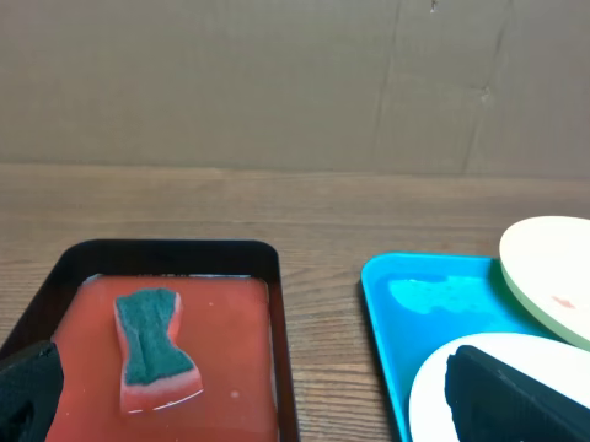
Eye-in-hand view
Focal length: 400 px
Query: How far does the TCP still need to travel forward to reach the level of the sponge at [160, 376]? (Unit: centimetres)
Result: Around 11.3 cm forward.
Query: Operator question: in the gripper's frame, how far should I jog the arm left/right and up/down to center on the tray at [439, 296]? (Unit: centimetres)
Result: The gripper should go 16.8 cm right and 14.8 cm down.
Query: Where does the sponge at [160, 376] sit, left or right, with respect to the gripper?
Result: The answer is left.
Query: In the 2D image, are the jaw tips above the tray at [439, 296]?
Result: No.
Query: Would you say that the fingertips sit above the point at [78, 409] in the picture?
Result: Yes.
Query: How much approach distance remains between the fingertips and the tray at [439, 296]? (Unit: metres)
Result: 0.226 m.
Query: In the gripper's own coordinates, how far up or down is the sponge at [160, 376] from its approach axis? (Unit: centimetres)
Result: It's 12.7 cm down.
